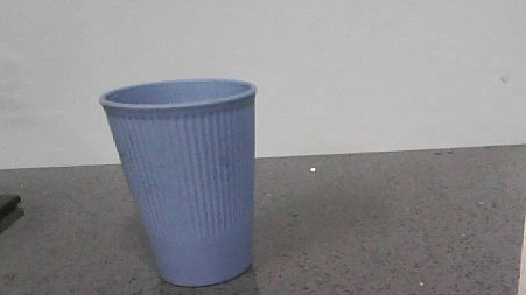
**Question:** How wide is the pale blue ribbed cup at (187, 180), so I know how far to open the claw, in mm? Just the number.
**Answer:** 67

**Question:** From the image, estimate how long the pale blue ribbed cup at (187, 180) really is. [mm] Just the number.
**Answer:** 122

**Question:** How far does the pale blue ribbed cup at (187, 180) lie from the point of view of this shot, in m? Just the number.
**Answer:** 0.294

